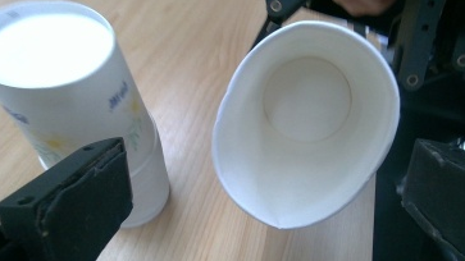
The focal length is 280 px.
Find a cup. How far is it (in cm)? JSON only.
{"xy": [54, 72], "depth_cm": 11.1}
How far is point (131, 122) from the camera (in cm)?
15.0
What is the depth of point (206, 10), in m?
0.417
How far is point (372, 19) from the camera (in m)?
0.165
